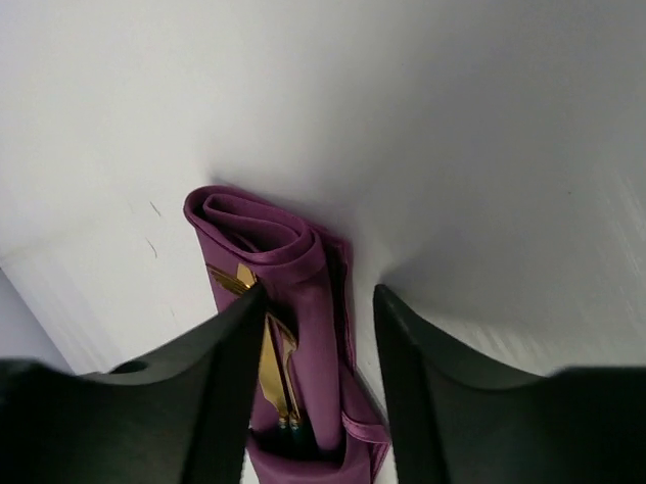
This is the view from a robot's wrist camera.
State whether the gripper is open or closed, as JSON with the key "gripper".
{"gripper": "open"}

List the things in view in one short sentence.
A purple fabric pouch holding gold-coloured cutlery lies on a white surface, with two black gripper fingers in front.

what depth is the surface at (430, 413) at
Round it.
The camera is 7cm from the surface at (430, 413).

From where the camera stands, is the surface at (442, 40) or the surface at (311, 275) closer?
The surface at (442, 40) is in front.

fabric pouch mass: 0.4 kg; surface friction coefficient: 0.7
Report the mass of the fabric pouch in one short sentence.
The fabric pouch has a mass of 0.4 kg.

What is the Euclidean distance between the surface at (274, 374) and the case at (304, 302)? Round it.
That's roughly 6cm.

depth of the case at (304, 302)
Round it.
Roughly 15cm from the viewpoint.

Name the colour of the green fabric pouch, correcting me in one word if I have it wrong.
Purple

